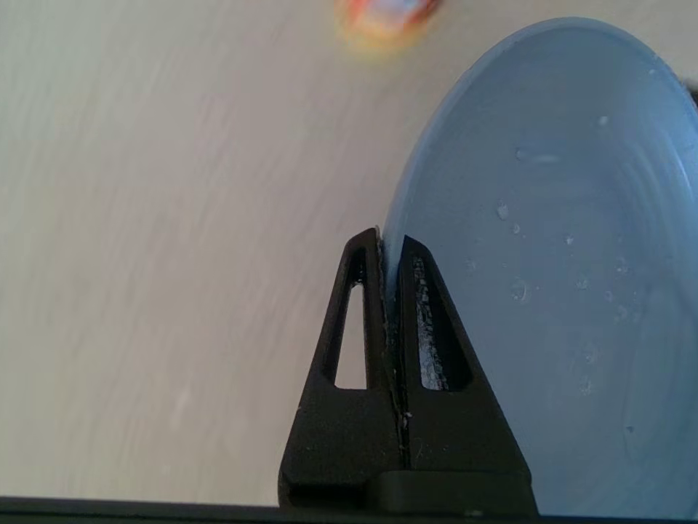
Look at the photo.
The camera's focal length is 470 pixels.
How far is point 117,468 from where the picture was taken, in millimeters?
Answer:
212 mm
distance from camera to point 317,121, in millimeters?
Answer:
246 mm
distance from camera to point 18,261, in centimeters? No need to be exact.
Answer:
20 cm
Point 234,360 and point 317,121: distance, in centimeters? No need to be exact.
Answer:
13 cm
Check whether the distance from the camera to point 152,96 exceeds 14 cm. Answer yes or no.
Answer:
yes
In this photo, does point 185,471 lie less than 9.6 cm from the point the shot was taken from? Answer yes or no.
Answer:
no
